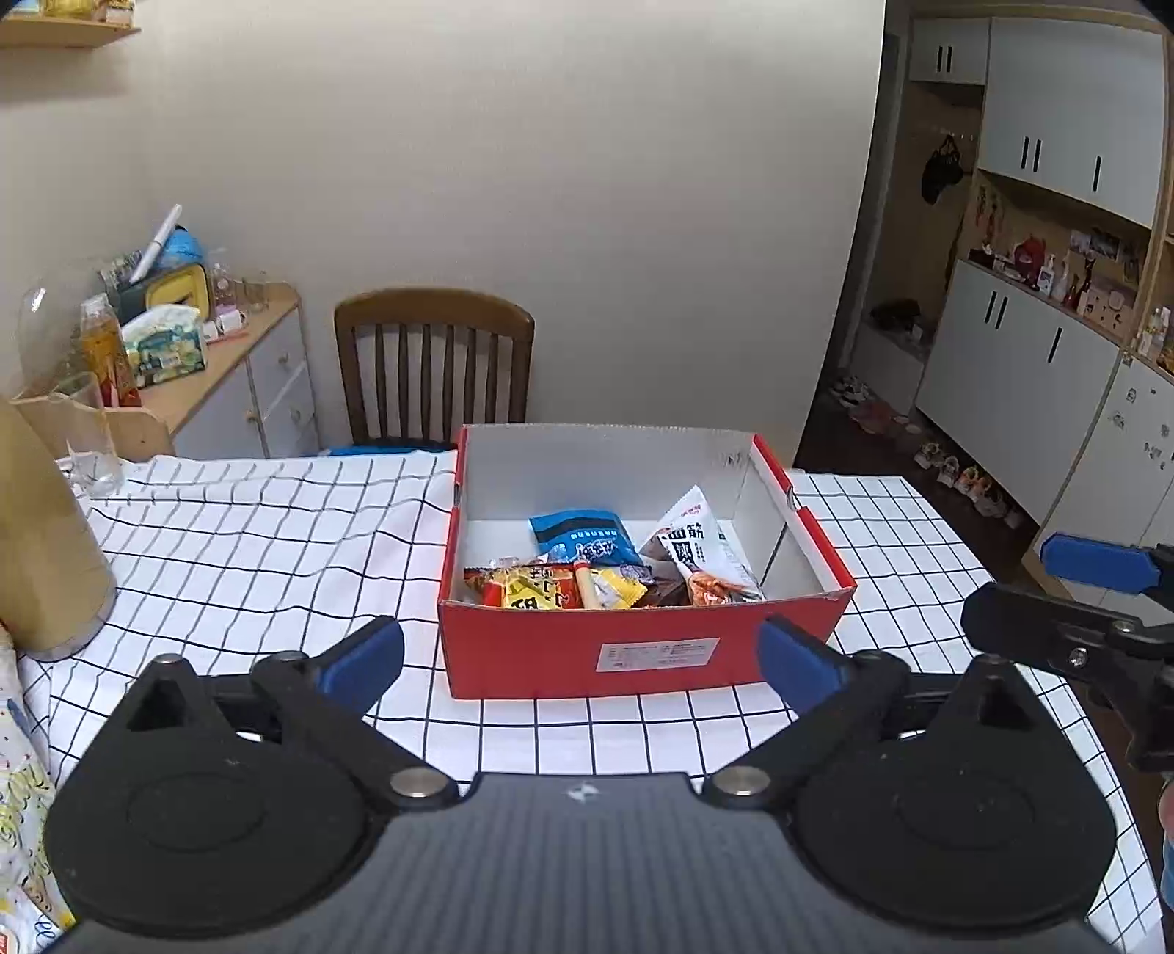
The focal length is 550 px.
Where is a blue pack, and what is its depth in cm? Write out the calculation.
Pixel: (596, 538)
Opposite edges: (536, 537), (629, 537)
Size in pixels = 629 - 536 = 93 px
Real size ~ 8.5 cm
Depth = focal length * real size / size in pixels = 550 * 8.5 / 93 = 50.3 cm
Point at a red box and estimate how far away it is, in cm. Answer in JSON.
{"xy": [515, 472], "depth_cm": 50.0}
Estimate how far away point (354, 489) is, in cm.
55.0
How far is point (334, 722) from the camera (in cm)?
7.0
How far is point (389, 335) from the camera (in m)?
1.124
